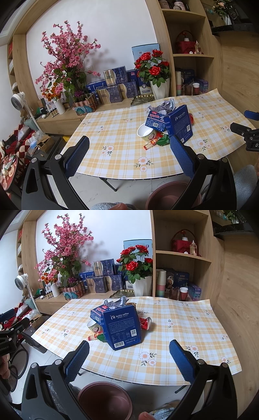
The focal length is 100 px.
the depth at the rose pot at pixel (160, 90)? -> 29.4 in.
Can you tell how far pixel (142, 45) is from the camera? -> 31.9 in.
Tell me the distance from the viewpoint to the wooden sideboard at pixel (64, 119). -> 37.7 in.
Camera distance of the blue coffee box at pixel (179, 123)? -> 13.8 in.
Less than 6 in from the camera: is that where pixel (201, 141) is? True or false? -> False.
